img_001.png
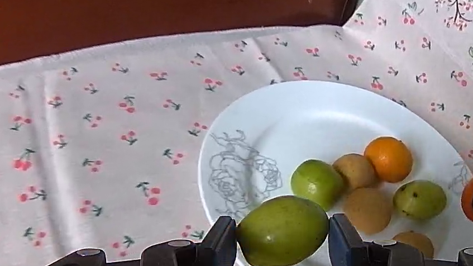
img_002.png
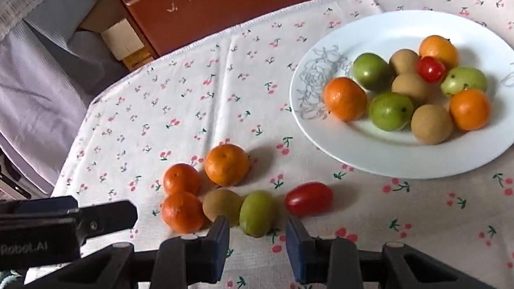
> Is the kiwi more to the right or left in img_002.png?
right
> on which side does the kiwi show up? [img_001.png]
right
